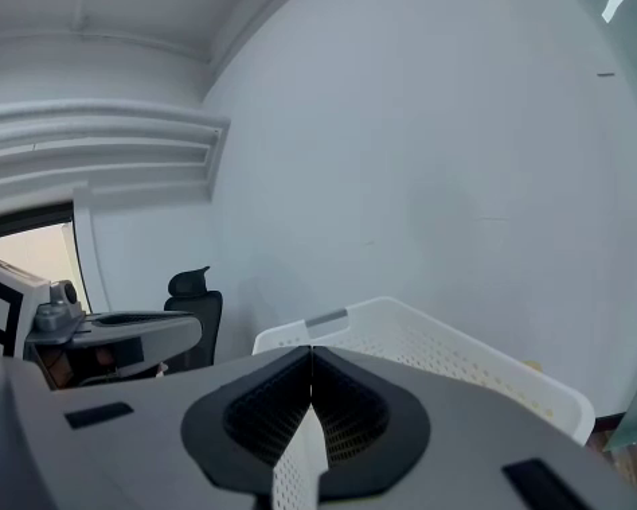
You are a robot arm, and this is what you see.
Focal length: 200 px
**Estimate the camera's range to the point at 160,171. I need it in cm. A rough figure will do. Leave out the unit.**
122

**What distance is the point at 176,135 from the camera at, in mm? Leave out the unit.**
1065

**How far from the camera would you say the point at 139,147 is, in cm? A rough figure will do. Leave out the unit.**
103

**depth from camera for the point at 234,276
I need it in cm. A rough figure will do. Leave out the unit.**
151

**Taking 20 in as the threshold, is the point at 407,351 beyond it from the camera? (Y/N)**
N

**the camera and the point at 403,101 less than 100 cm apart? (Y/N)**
Y

